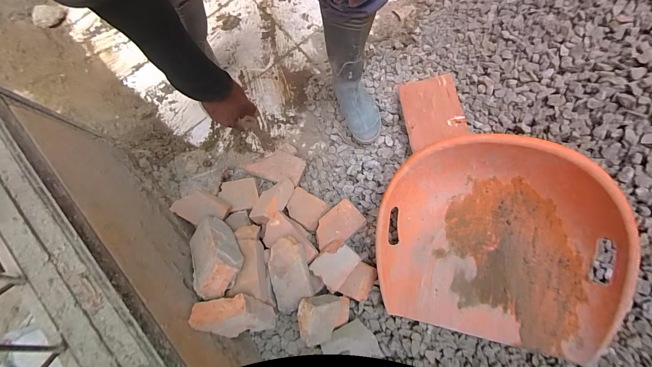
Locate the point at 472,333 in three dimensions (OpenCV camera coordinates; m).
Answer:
(0.284, 0.291, 0.556)

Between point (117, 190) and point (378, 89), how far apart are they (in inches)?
29.54

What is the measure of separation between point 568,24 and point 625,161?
0.377m

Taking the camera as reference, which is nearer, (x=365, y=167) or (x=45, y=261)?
(x=45, y=261)

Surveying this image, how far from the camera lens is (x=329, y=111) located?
912mm

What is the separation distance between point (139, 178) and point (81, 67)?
517 millimetres

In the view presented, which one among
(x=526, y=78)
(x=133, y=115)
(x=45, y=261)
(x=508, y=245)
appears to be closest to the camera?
(x=45, y=261)

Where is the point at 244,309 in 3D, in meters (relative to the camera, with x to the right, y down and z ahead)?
(-0.154, 0.238, 0.540)

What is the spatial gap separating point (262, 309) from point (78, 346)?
0.933ft

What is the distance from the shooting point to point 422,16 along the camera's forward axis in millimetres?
938

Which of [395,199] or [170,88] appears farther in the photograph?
[170,88]

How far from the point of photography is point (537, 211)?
60.2cm

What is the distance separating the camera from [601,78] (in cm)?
65.3

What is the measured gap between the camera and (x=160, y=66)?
415mm

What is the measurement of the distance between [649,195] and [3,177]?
117.5cm

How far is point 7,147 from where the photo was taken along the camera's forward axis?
474 millimetres

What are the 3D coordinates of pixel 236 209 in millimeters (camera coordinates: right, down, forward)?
(-254, 74, 808)

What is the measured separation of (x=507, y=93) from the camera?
0.762 meters

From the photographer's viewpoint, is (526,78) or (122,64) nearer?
(526,78)

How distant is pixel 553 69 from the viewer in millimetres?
717

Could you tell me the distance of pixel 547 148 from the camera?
20.09 inches

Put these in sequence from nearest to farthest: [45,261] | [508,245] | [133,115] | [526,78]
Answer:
[45,261] < [508,245] < [526,78] < [133,115]

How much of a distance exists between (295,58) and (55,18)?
82.5cm
